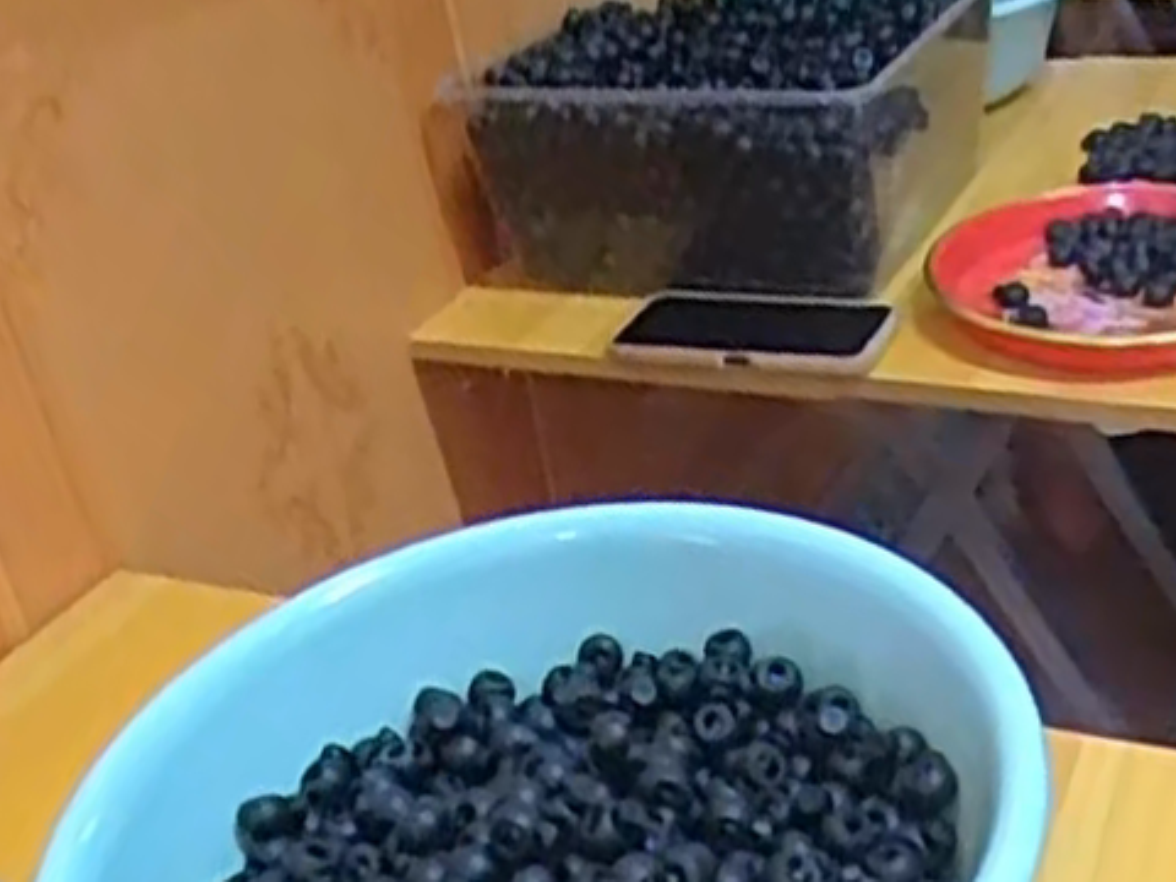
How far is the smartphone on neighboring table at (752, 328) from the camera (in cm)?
97.3
